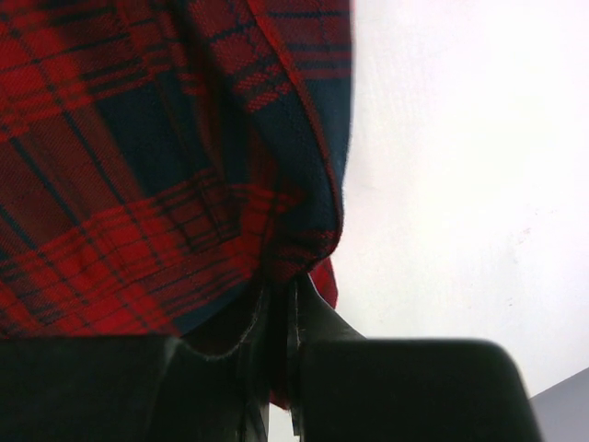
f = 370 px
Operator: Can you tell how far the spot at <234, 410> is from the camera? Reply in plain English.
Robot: I'd say 5.8 centimeters.
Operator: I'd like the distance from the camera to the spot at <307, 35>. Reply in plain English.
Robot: I'd estimate 13.3 centimeters.
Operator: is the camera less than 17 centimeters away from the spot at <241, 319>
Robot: yes
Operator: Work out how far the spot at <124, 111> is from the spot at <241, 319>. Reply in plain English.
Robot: ~10.6 centimeters
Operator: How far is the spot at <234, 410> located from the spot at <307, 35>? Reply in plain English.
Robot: roughly 12.5 centimeters
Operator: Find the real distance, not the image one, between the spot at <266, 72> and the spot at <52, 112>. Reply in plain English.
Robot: Approximately 8.6 centimeters.
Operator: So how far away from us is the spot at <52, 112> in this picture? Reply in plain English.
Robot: Depth: 14.0 centimeters.
